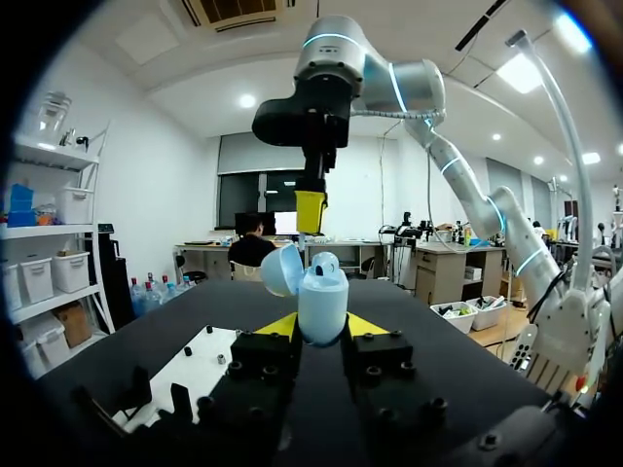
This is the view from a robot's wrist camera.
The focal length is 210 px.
Which sits closer to the camera, the point at <415, 178> or the light-blue earbud case near <323, 303>, in this frame?
The light-blue earbud case near <323, 303>, I think.
How far away from the viewer does the point at <187, 314> sit? No need to be exact.
Maybe 37 cm.
Which has the lower depth value, the point at <175, 283> or the point at <211, 334>?
the point at <211, 334>
